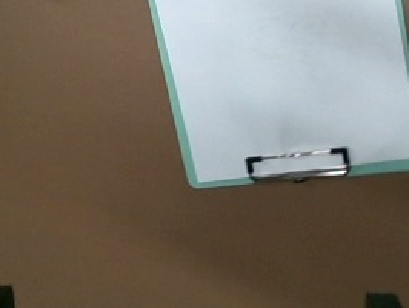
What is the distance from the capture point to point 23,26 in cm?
60.1

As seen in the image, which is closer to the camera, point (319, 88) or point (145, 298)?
point (319, 88)

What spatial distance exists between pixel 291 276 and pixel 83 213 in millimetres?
227

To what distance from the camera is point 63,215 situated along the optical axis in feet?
2.157

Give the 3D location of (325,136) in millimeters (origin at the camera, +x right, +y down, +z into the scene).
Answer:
(107, -16, 526)

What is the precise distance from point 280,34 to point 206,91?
0.293 feet

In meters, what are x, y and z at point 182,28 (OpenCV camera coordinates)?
(-0.020, -0.116, 0.541)

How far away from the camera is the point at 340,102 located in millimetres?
511

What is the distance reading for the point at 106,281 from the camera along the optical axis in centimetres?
66.5

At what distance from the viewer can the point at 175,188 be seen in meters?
0.599

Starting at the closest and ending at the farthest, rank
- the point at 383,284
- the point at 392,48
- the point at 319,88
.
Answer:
the point at 392,48 → the point at 319,88 → the point at 383,284

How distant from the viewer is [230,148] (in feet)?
1.845

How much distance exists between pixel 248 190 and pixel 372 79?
160mm

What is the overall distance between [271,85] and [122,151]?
0.566 ft

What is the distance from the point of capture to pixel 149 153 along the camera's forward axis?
1.958ft

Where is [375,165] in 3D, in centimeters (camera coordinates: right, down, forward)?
(15.1, 1.0, 51.9)

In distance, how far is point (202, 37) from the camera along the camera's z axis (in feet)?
1.763

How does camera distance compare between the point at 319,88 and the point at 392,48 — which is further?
the point at 319,88

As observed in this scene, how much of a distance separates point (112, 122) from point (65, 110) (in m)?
0.055

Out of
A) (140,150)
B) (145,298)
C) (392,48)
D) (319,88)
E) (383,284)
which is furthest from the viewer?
(145,298)

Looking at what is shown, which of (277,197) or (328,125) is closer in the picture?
(328,125)

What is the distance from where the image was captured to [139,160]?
604mm

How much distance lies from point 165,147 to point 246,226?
0.111 meters
